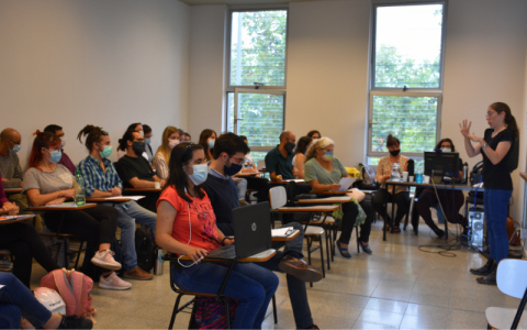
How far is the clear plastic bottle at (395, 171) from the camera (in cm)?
621.9
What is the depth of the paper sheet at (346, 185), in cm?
483.0
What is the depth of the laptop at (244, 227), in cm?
229.5
